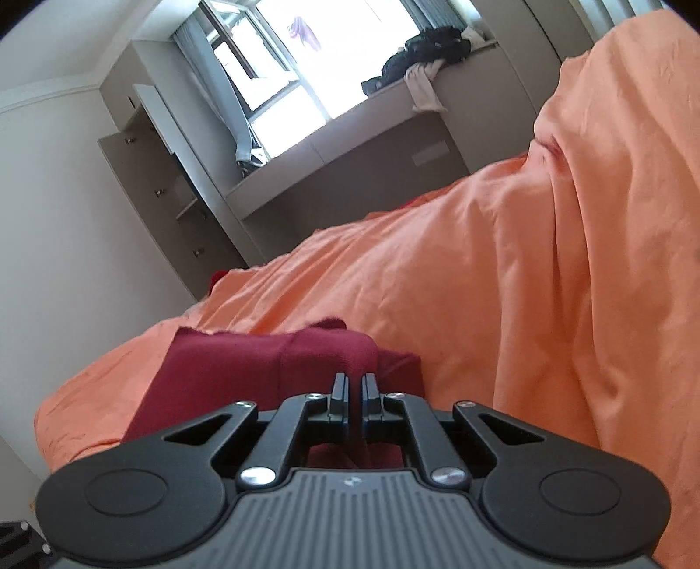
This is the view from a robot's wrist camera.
1. Given the spot at pixel (238, 100) and the spot at pixel (337, 121), return the one farther from the camera. Format: JSON
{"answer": "spot at pixel (238, 100)"}
2. So how far away from us is the spot at pixel (314, 199) in this picture (m)? Format: JSON
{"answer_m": 2.38}
3. Tell me the distance between the spot at pixel (168, 172) and the spot at pixel (314, 199). (in m) Format: JSON
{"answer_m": 1.25}
4. How far back from the lens is the spot at pixel (280, 68) (m)? Format: JSON
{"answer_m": 1.89}
5. Which object, the spot at pixel (400, 187) or the spot at pixel (96, 316), has more distance to the camera? Format: JSON
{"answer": "spot at pixel (400, 187)"}
6. At what distance from the camera does the spot at pixel (168, 172) appear (m)? Format: JSON
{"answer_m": 2.15}
